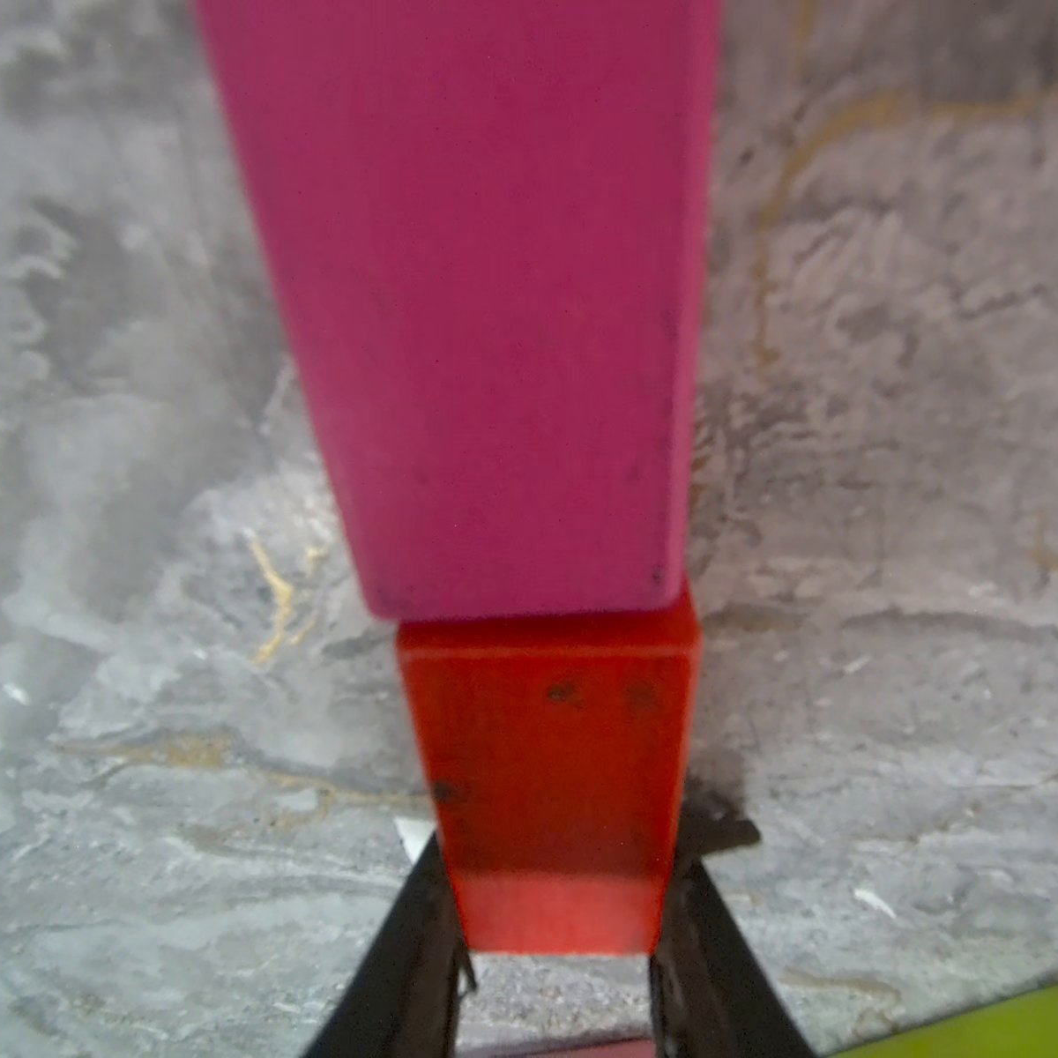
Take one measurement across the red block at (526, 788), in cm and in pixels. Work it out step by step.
True span ≈ 2.8 cm
Edge pixels: (434, 799), (683, 771)
Span in pixels = √((683 - 434)² + (799 - 771)²) = 251 px
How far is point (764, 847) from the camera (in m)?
0.099
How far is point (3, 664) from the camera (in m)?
0.075
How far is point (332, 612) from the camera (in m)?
0.071
